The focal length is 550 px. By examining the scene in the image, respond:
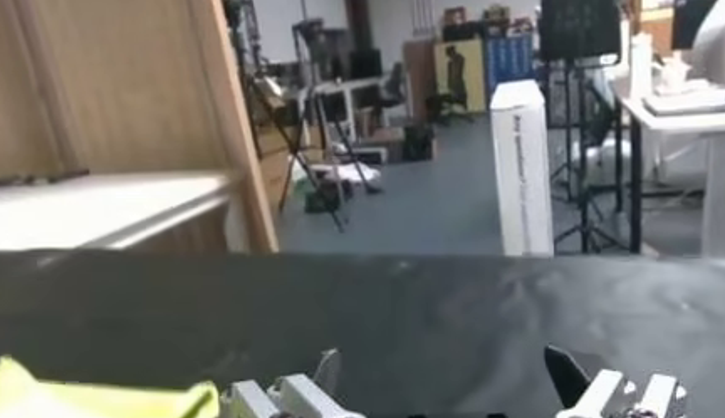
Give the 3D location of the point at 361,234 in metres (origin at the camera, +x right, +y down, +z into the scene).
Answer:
(0.003, 0.156, 3.380)

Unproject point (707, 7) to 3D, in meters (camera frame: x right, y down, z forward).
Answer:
(2.127, -1.245, 3.232)

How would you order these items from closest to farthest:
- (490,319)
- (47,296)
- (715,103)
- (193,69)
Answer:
(490,319) → (47,296) → (715,103) → (193,69)

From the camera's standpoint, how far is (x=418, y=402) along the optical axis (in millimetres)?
372

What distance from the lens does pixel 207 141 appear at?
172.5 centimetres

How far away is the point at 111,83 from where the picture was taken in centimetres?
173.8

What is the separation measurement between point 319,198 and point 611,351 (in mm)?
3815

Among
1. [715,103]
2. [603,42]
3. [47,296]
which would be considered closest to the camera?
[47,296]

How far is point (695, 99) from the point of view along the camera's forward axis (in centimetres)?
136.4

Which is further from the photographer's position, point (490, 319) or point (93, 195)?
point (93, 195)

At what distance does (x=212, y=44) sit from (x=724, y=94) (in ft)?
4.305

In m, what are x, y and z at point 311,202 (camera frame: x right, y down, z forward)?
(-0.375, -0.047, 4.248)

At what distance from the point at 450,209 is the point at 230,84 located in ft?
8.415

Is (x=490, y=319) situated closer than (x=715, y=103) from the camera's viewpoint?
Yes

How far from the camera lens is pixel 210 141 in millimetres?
1723

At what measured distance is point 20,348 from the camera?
558mm

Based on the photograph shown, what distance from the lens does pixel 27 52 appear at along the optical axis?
220.1 centimetres

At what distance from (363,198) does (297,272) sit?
354.9cm

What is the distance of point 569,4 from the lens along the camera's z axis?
201.6cm

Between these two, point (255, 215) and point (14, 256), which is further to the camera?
point (255, 215)

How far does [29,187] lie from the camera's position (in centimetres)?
155.8

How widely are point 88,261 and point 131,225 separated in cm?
29.8

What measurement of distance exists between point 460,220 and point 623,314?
295.3cm
